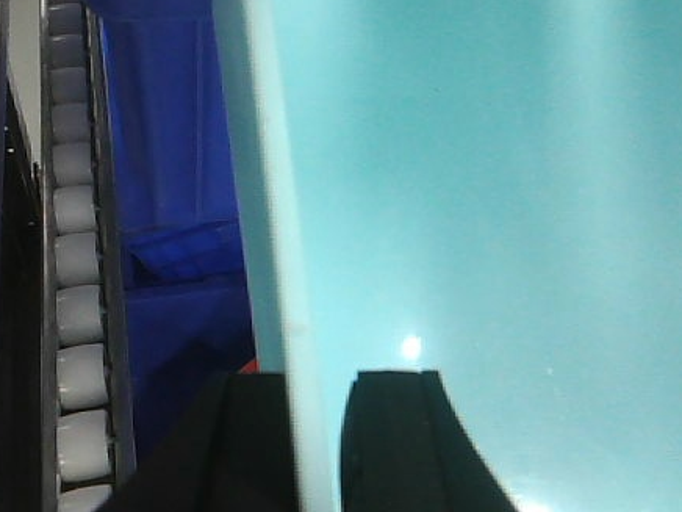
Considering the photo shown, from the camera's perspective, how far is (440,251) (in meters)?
0.214

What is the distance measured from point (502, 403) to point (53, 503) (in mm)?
254

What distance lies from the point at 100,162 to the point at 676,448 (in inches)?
14.30

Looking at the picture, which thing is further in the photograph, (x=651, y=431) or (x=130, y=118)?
(x=130, y=118)

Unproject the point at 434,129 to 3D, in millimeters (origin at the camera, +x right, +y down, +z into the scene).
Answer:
(27, -36, 221)

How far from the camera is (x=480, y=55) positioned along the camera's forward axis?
0.746 ft

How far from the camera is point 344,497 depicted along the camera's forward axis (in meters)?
0.088

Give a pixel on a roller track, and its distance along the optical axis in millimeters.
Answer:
(78, 252), 433 millimeters

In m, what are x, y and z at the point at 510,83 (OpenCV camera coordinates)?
(0.050, -0.051, 0.227)

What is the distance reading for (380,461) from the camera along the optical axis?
87mm

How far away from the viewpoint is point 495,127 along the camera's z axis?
0.731ft

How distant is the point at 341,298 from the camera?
0.211 m

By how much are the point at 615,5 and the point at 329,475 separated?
204 mm

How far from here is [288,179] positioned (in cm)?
11.9

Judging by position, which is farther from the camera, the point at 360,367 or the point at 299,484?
the point at 360,367

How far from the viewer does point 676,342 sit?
222 mm

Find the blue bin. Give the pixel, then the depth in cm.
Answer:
(532, 174), 22.2 cm

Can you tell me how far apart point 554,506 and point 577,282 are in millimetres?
59
